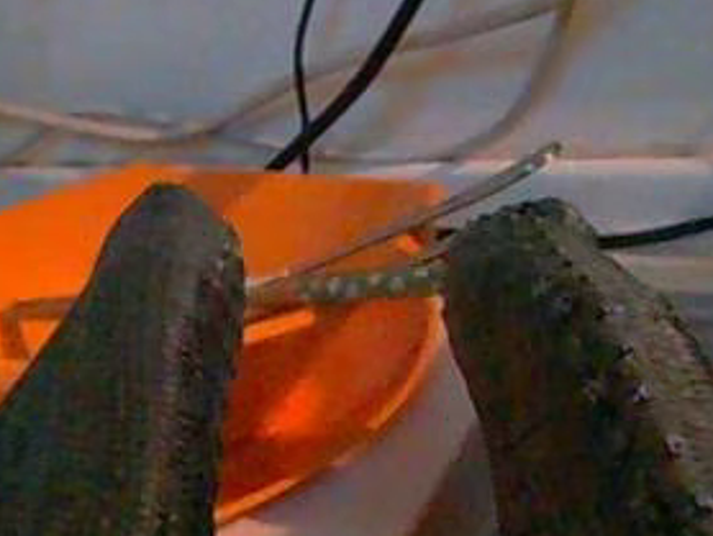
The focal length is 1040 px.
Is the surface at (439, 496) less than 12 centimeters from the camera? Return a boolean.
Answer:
false
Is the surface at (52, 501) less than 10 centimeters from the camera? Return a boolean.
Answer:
true
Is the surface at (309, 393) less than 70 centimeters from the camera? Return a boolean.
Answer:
true
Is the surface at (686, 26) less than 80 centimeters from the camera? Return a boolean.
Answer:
true
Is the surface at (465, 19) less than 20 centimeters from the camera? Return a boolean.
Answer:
false
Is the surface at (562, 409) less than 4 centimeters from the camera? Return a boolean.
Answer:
false
